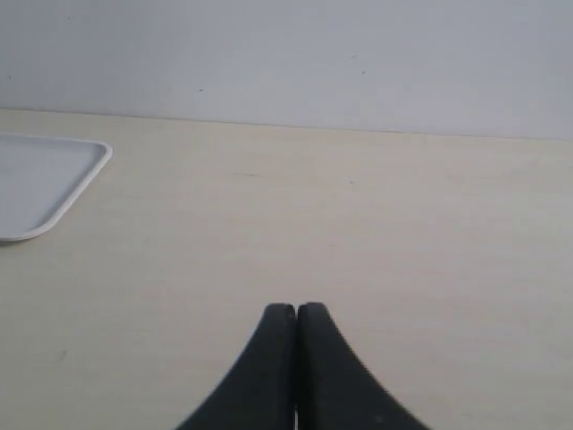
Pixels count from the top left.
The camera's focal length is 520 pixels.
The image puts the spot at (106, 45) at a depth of twenty-five inches.
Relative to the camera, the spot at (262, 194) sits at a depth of twenty-one inches.
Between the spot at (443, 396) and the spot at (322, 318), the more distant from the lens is the spot at (443, 396).
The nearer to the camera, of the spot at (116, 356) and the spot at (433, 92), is the spot at (116, 356).
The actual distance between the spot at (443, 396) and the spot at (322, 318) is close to eleven inches.
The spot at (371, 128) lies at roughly twenty-seven inches from the camera.
